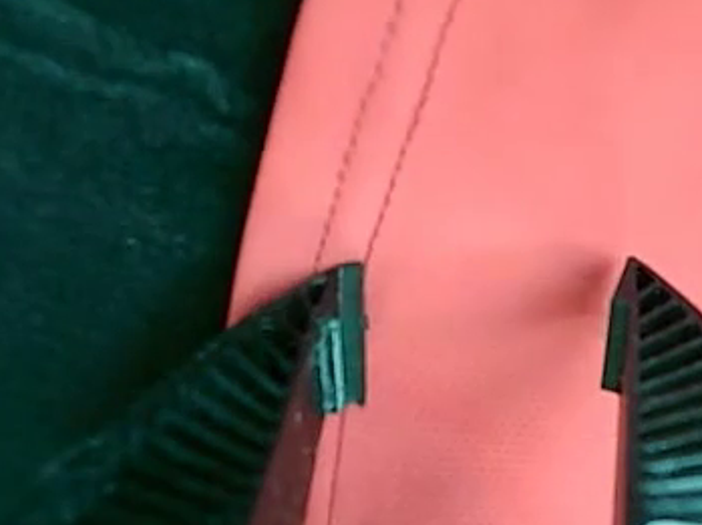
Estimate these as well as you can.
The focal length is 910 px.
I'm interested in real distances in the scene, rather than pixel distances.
The estimated distance from the point at (501, 383) to the point at (564, 357) is 1 centimeter.
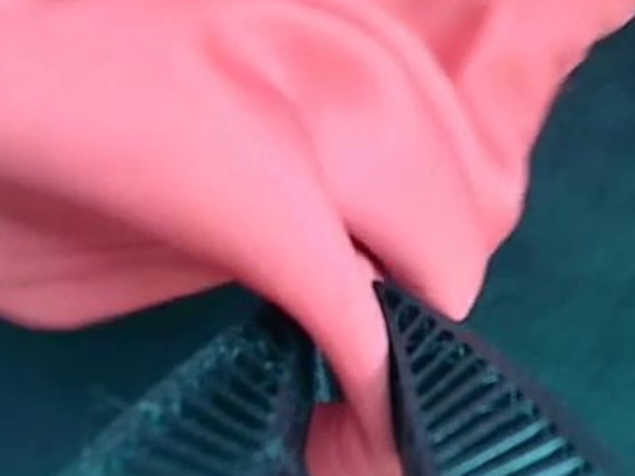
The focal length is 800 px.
The estimated distance from the point at (556, 459) to the point at (352, 344) is 4 centimeters.
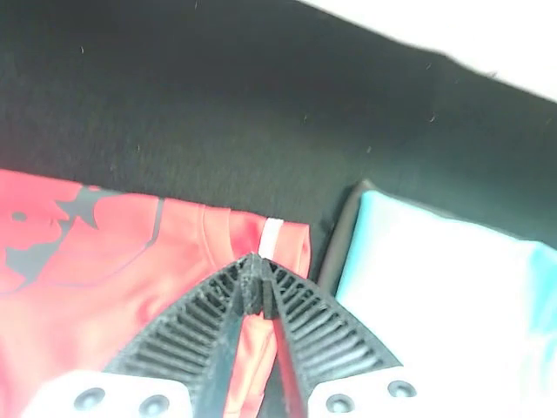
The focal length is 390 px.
The estimated distance from the point at (291, 363) to the point at (112, 177) is 23 centimeters.
